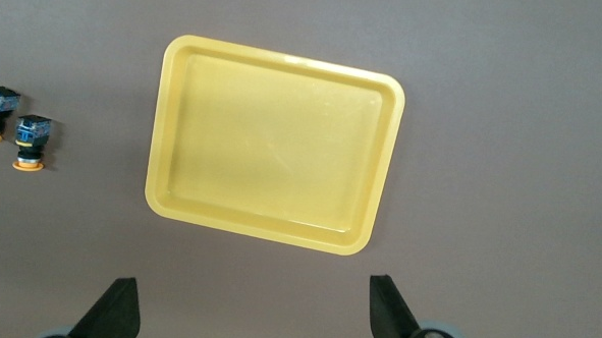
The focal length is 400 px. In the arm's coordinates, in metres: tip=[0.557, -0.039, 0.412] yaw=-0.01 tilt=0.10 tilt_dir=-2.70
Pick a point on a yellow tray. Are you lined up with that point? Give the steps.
Yellow tray: pixel (276, 144)
Going straight down, the gripper lands at: (295, 136)
Offset right in the image ≈ -0.028 m
Offset up in the image ≈ -0.012 m
Image right, in the arm's axes = (cos(yaw), sin(yaw)) = (cos(-0.01), sin(-0.01)) = (1.000, -0.010)
Image up, in the arm's axes = (-sin(yaw), cos(yaw)) = (0.010, 1.000)
Move = offset right · image right + offset up · image up = -0.028 · (1.000, -0.010) + (-0.012) · (0.010, 1.000) = (-0.028, -0.012) m
Goal = tip + move = (0.557, -0.039) + (-0.028, -0.012) = (0.529, -0.051) m
Distance to move = √((-0.028)² + (-0.012)²) = 0.030 m
Lined up (within 0.02 m)? 0.030 ≥ 0.02, so no
